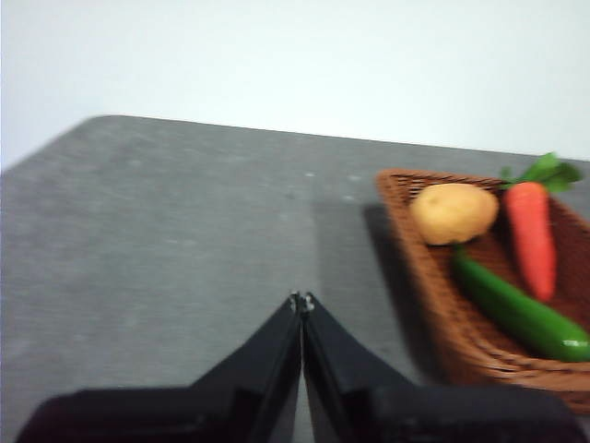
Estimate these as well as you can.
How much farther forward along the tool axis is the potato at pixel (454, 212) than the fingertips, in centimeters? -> 26.2
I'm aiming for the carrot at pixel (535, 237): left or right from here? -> right
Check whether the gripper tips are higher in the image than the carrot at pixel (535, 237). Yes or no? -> No
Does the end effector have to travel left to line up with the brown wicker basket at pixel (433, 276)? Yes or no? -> No
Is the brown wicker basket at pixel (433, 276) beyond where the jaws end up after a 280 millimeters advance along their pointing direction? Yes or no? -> No
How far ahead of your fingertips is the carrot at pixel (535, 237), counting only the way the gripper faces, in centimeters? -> 24.7
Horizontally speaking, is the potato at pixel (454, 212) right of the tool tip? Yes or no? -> Yes
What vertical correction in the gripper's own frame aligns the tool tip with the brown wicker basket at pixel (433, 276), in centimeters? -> 6.4 down
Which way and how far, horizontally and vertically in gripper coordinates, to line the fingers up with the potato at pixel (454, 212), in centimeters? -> 14.6 right and 6.0 down
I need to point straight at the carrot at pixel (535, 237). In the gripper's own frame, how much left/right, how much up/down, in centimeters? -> 21.7 right and 7.9 down
